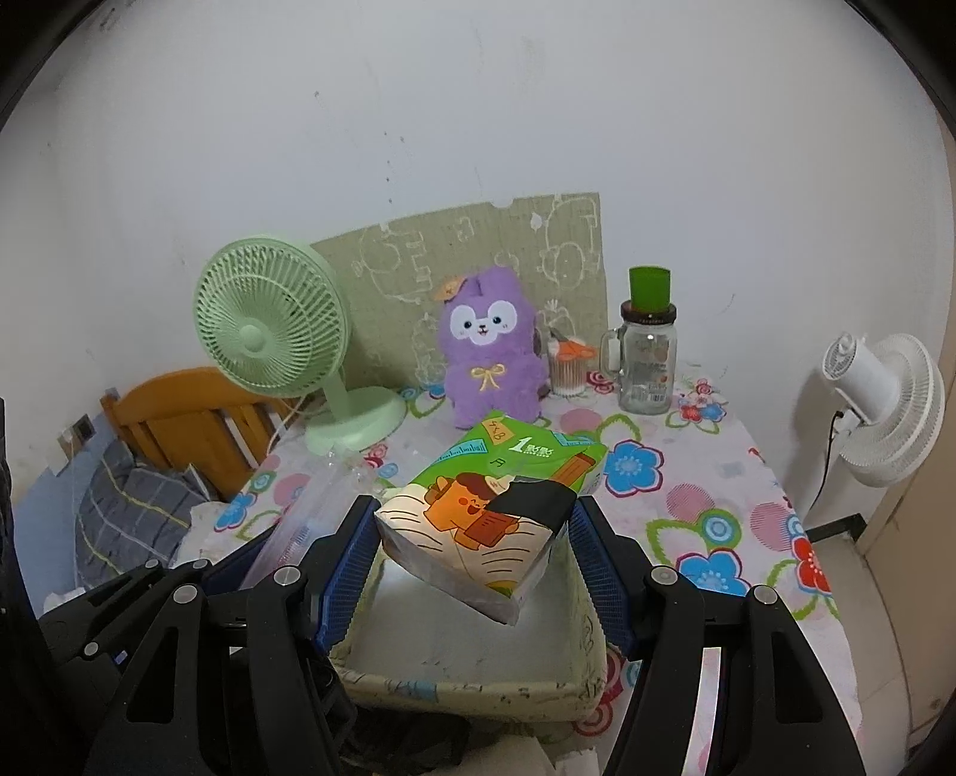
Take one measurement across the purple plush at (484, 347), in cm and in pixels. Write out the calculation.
Actual span ≈ 12.2 cm
Opposite edges: (444, 353), (533, 341)
Span in pixels = sqrt((533 - 444)^2 + (353 - 341)^2) = 90 px
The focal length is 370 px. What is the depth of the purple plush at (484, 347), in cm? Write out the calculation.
Depth = focal length * actual span / span in pixels = 370 * 12.2 / 90 = 50.2 cm
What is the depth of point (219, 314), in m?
0.357
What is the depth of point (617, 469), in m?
0.388
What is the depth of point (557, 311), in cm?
55.3
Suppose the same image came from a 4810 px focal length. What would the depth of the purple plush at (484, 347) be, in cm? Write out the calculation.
Depth = focal length * actual span / span in pixels = 4810 * 12.2 / 90 = 652.0 cm
